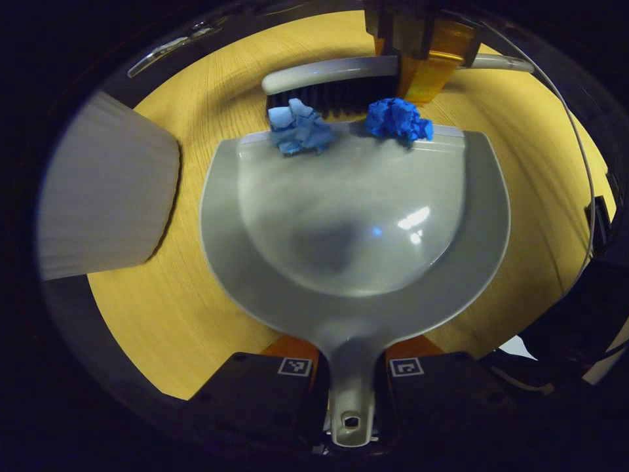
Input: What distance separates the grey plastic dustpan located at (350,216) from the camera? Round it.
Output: 14 cm
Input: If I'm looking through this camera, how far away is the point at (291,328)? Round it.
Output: 11 cm
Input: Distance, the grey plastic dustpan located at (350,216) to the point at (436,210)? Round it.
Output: 6 cm
